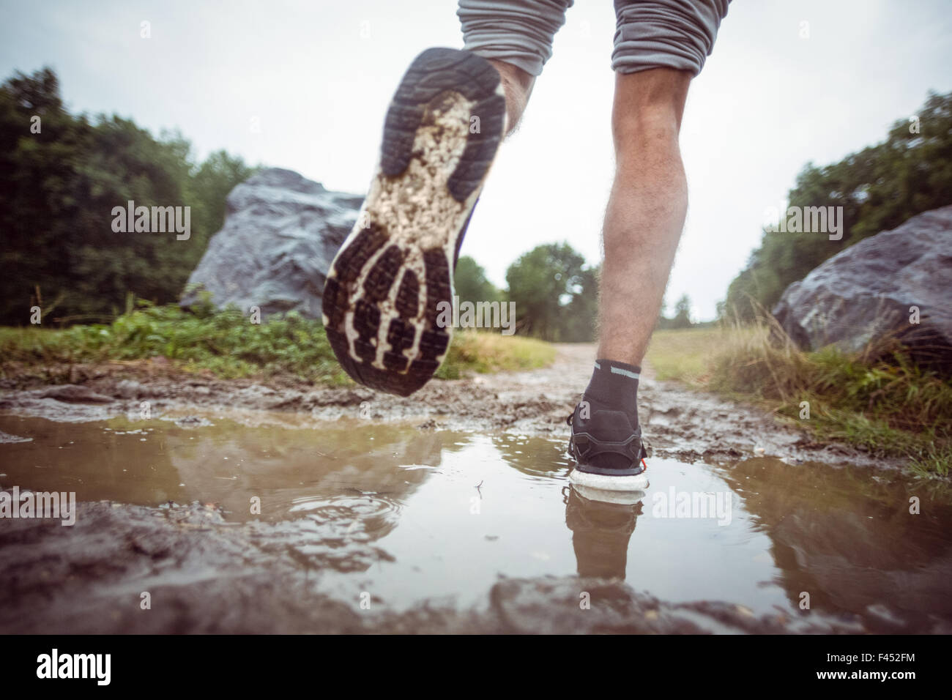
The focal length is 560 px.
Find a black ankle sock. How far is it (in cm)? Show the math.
Pixel: (614, 388)
Opposite edges: (596, 360), (637, 426)
Apparent size = sqrt((637 - 596)**2 + (426 - 360)**2) = 78 px
Physical size ~ 8.4 cm
Distance from the camera = focal length * physical size / apparent size = 560 * 8.4 / 78 = 60.3 cm
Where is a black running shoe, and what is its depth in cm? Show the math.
Pixel: (415, 223)
Opposite edges: (370, 386), (463, 51)
Apparent size = sqrt((463 - 370)**2 + (386 - 51)**2) = 348 px
Physical size ~ 33.5 cm
Distance from the camera = focal length * physical size / apparent size = 560 * 33.5 / 348 = 53.9 cm
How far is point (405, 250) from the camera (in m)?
0.54
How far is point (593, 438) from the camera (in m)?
0.60
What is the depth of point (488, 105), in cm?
54.4
